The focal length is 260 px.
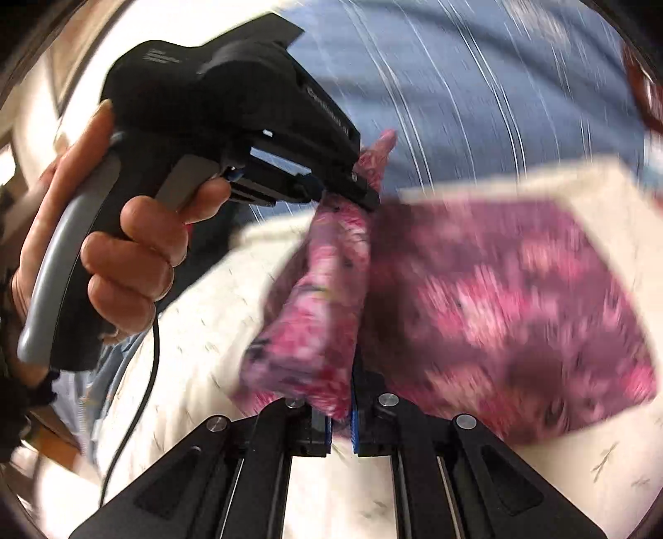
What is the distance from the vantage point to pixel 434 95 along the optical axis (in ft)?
0.916

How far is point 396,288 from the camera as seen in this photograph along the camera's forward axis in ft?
0.596

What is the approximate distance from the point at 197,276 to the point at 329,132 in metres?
0.402

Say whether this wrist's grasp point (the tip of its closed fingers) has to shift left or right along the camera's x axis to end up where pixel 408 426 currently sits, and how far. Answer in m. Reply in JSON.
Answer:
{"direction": "right", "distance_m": 0.022}

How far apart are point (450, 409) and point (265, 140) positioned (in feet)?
0.524

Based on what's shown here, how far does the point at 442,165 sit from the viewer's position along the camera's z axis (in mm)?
328

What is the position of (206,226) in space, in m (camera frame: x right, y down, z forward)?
(-0.233, -0.100, 0.413)

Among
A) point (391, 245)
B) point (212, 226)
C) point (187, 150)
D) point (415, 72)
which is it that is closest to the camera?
point (187, 150)

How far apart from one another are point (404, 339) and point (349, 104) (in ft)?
1.164

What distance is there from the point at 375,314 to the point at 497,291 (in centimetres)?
8.7

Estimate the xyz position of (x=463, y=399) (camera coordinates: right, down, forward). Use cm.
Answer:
(7.2, 6.6, 11.8)

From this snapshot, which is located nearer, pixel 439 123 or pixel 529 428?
pixel 529 428

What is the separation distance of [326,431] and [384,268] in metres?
0.141

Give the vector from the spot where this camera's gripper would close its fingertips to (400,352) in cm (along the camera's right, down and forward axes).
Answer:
(4.0, 0.9, 2.6)

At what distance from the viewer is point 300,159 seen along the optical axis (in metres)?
0.103

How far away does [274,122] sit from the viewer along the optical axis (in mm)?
83

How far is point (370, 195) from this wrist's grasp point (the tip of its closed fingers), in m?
0.087

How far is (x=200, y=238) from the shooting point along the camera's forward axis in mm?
412

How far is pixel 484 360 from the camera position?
12.6cm

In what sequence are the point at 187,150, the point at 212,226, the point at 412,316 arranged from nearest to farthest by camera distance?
the point at 187,150, the point at 412,316, the point at 212,226

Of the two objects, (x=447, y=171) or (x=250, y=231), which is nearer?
(x=447, y=171)

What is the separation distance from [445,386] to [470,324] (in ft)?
0.138

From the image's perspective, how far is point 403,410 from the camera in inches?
2.96

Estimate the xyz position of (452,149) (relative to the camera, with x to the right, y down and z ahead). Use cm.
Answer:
(17.2, -19.3, 31.1)

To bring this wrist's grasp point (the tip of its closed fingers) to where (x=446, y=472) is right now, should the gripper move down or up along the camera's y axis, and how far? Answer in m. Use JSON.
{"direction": "down", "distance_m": 0.024}

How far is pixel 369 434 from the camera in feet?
0.232

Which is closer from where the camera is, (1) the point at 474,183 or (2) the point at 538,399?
(2) the point at 538,399
